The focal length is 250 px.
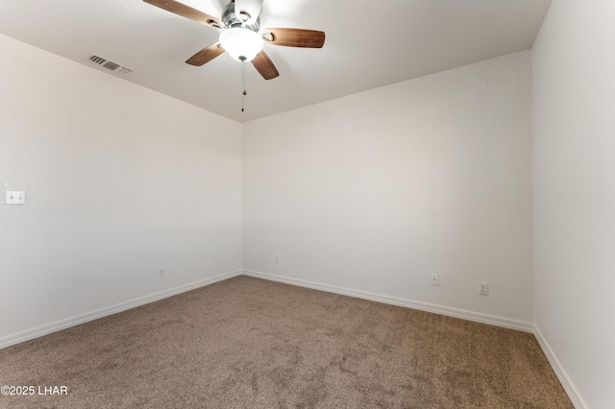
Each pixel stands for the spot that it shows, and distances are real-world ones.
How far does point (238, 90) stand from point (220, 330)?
8.66 ft

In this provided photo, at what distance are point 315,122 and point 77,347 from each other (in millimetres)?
3358

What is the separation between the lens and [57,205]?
7.65 ft

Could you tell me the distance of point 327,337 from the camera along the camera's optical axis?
215 cm

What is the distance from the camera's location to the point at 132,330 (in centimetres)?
228

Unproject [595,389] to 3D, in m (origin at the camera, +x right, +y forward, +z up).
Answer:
(1.39, 1.21, -0.89)

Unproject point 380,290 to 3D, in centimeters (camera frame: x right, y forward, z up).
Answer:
(86, 297, -102)

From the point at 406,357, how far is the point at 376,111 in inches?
99.8

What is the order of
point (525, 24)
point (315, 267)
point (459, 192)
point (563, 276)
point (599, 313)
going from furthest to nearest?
point (315, 267)
point (459, 192)
point (525, 24)
point (563, 276)
point (599, 313)

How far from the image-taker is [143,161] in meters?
2.98

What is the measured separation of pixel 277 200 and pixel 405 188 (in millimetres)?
1883

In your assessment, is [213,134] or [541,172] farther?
[213,134]

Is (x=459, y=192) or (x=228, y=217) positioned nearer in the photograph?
(x=459, y=192)

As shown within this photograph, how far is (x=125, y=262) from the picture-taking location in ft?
9.16

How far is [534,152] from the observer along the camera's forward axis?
2158 millimetres

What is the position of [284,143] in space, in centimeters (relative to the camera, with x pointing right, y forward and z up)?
(-34, 380, 92)

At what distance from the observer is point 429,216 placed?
8.78 feet

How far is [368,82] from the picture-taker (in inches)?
113

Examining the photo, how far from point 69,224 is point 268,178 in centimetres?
235

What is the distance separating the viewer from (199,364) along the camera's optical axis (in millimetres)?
1782

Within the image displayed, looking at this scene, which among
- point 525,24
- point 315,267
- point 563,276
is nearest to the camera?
point 563,276

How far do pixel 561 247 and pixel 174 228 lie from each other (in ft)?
12.4

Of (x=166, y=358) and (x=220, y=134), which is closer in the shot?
(x=166, y=358)
